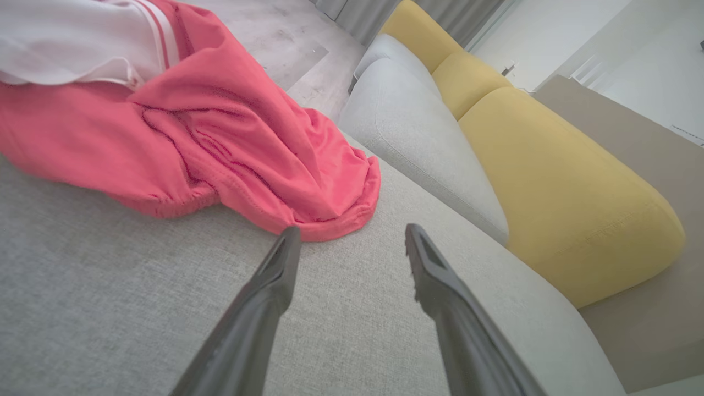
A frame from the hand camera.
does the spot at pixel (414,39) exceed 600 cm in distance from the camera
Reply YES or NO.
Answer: NO
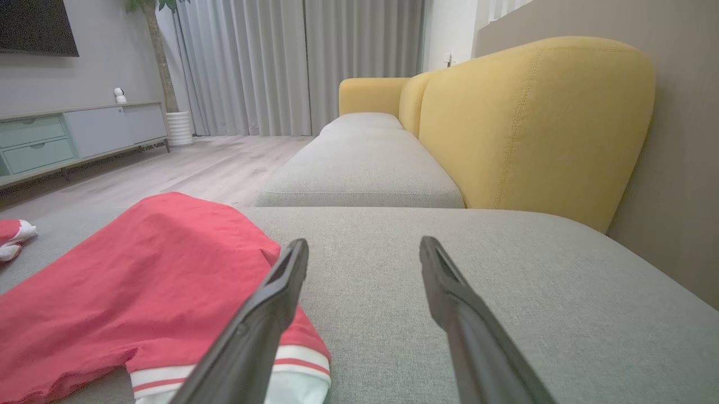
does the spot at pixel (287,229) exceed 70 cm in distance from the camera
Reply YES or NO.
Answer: NO
